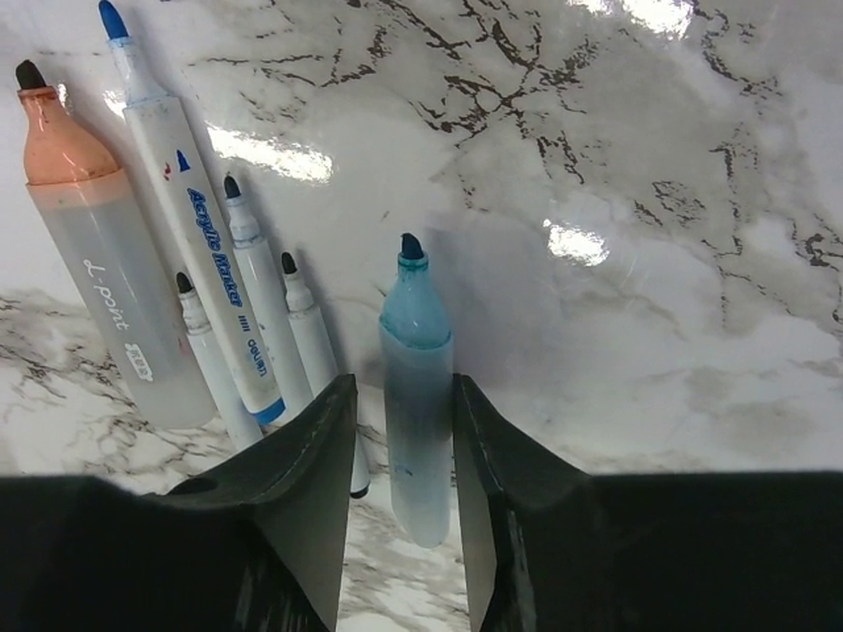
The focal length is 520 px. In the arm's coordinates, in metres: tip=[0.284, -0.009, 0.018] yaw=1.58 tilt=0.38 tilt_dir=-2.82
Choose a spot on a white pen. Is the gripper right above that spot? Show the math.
White pen: at (244, 431)
Where the gripper would land: (403, 387)
Gap right in the picture ≈ -0.052 m
Gap up in the picture ≈ -0.023 m
Picture right, in the arm's axes = (cos(yaw), sin(yaw)) = (cos(1.58), sin(1.58)) = (-0.009, 1.000)
Picture up, in the arm's axes = (-sin(yaw), cos(yaw)) = (-1.000, -0.009)
Move = gap right × picture right + gap up × picture up = -0.052 × (-0.009, 1.000) + (-0.023) × (-1.000, -0.009) = (0.023, -0.052) m
New position = tip + move = (0.284, -0.009) + (0.023, -0.052) = (0.307, -0.061) m
Distance to move = √(0.023² + (-0.052)²) = 0.057 m
Lined up (within 0.02 m)? 0.057 ≥ 0.02, so no
